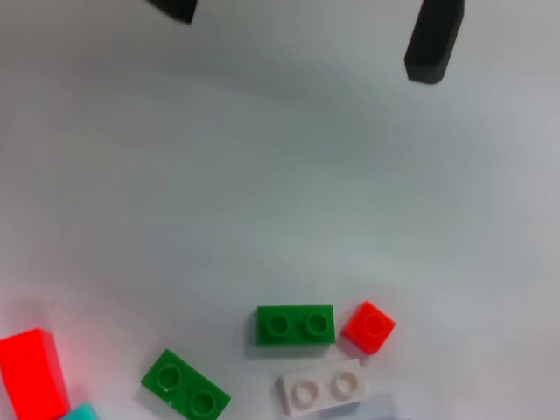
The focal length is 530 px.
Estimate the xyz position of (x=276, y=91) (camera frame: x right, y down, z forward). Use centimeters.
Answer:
(0.1, -5.8, 25.5)

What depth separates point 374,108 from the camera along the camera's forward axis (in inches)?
10.19

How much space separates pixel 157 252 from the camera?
0.22 m

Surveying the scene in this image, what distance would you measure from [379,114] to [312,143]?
0.123 ft

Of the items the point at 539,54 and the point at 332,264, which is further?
the point at 539,54

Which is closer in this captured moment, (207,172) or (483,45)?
(207,172)

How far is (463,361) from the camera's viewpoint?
22.5 centimetres

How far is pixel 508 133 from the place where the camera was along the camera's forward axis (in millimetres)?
264

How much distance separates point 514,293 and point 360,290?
0.229 ft

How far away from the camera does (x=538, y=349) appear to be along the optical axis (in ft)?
0.76

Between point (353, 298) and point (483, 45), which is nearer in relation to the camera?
point (353, 298)

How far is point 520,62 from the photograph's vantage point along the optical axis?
10.99 inches

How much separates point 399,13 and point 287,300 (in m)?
0.16

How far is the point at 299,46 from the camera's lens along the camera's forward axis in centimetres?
26.5

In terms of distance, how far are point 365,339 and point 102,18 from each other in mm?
190

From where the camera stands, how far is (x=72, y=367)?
0.673ft

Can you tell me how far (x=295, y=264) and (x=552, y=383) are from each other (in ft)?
0.39

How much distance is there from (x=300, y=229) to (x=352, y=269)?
0.03m

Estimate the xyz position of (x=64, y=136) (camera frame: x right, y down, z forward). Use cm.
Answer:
(-9.1, -3.4, 23.4)

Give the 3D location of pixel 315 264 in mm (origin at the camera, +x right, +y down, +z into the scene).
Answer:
(18, 22, 230)

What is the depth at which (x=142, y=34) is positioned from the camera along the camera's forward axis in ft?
0.84
